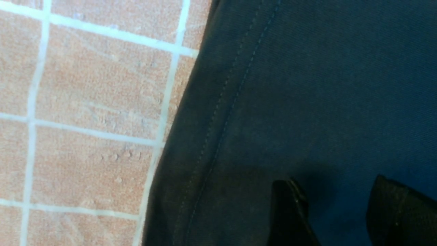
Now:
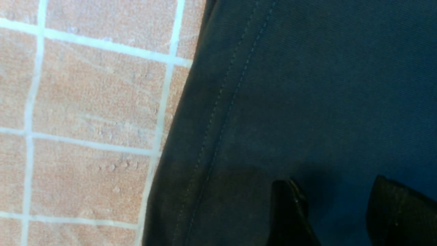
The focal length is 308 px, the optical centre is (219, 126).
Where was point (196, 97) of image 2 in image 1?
[201, 88]
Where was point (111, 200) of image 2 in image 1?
[113, 190]
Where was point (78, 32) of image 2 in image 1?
[83, 18]
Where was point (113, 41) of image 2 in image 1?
[119, 28]
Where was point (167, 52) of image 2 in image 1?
[173, 42]
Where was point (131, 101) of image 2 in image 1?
[136, 90]
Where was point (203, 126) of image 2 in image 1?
[208, 118]
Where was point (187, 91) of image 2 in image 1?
[193, 81]
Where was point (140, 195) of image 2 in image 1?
[142, 186]
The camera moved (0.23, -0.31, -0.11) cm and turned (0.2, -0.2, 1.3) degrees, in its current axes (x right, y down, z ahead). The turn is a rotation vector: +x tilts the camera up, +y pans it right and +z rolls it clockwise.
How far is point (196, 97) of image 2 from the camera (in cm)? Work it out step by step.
Match in image 1: (201, 88)
Lens distortion: small
Corrected for the turn = (201, 88) rotated by (-0.2, 0.2, -1.3) degrees = (201, 90)
Disparity in y = 90 - 97 = -7 px, too small to triangulate
Depth by eye ≈ 13.0 cm
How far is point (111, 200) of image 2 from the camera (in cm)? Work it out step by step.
Match in image 1: (113, 190)
Lens distortion: small
Corrected for the turn = (113, 190) rotated by (-0.2, 0.2, -1.3) degrees = (116, 193)
Disparity in y = 193 - 200 = -7 px, too small to triangulate
Depth by eye ≈ 13.8 cm
